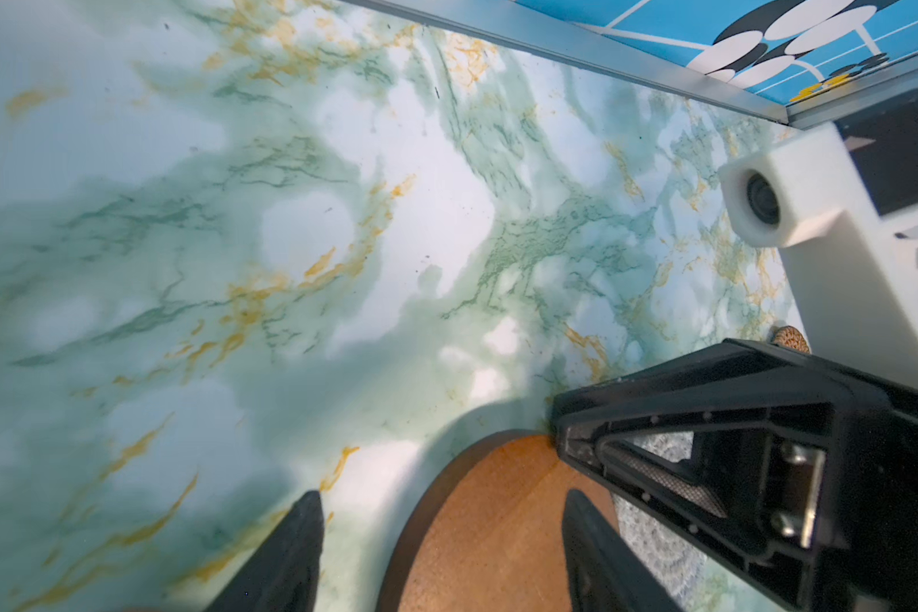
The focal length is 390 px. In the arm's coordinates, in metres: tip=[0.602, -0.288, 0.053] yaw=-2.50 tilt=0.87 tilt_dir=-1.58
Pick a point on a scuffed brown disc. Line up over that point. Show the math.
Scuffed brown disc: pixel (472, 594)
Going straight down, the gripper lands at: (378, 482)
Offset right in the picture: about 0.030 m
Offset up in the picture: about -0.034 m
Picture right, in the arm's axes = (cos(yaw), sin(yaw)) = (cos(-2.50), sin(-2.50)) = (-0.801, -0.598)
Picture up, in the arm's axes = (-sin(yaw), cos(yaw)) = (0.598, -0.801)
Move = offset right * picture right + offset up * picture up = 0.030 * (-0.801, -0.598) + (-0.034) * (0.598, -0.801) = (-0.044, 0.009) m
Target = tip + move = (0.602, -0.288) + (-0.044, 0.009) = (0.558, -0.279) m
Distance to move = sqrt((-0.044)^2 + 0.009^2) = 0.045 m
Lined up before the move (within 0.02 m)? 0.045 >= 0.02, so no
